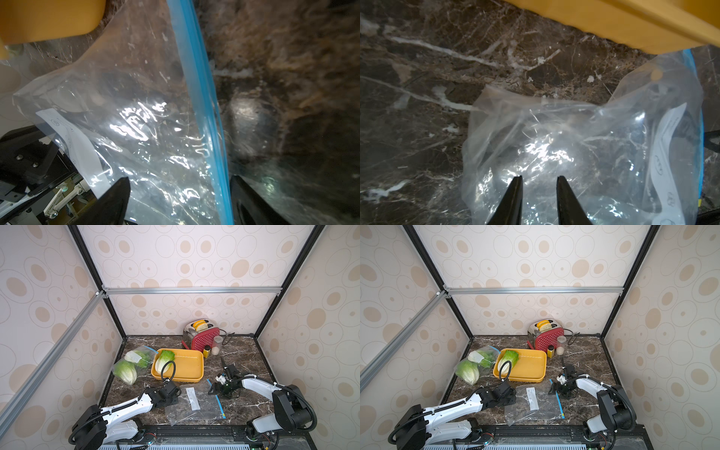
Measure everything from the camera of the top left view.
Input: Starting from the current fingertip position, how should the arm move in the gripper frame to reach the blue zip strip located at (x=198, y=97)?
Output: 1.3 centimetres right, then 5.5 centimetres up, then 2.4 centimetres forward
